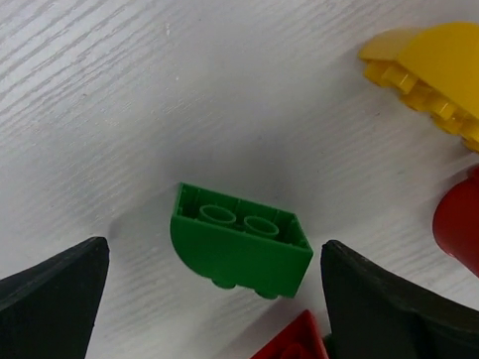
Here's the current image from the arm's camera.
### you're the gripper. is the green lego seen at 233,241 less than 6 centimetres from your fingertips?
Yes.

